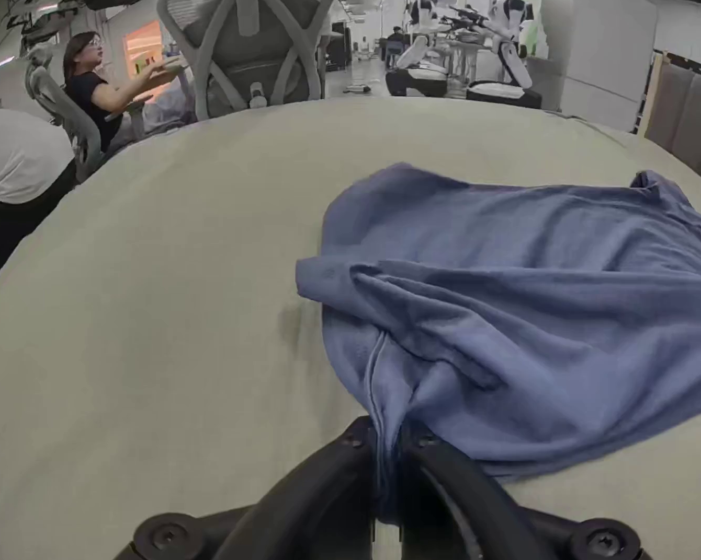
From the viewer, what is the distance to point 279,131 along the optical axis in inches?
21.99

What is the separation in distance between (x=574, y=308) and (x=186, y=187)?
1.621 ft

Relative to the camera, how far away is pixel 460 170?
13.91 inches

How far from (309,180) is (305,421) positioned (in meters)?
0.290

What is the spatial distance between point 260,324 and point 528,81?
312.7cm

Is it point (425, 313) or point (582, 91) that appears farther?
point (582, 91)

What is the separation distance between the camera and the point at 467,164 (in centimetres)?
36.8

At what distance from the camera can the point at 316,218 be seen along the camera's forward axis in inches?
11.31

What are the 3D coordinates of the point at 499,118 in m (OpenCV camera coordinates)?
(0.345, -0.398, 0.592)

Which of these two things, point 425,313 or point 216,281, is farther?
point 216,281

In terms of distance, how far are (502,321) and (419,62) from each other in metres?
3.819

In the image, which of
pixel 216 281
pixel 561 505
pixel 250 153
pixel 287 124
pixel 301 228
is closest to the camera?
pixel 561 505

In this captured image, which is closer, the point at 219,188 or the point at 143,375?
the point at 143,375

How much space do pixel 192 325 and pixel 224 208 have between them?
0.578 ft

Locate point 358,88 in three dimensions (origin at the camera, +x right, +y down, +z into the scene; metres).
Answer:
(0.033, -2.577, 3.483)

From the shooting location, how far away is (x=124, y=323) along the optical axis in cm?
21.0

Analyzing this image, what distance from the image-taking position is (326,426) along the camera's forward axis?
0.141m

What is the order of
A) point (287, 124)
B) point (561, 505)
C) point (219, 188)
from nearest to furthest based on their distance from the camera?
point (561, 505)
point (219, 188)
point (287, 124)

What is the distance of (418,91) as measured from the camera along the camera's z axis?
288.1cm

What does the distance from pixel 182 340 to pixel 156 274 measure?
0.103 metres

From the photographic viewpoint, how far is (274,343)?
0.601ft

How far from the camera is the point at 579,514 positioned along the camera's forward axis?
9.2 cm

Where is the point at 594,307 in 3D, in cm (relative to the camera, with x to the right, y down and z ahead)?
(16.7, 1.7, 15.8)
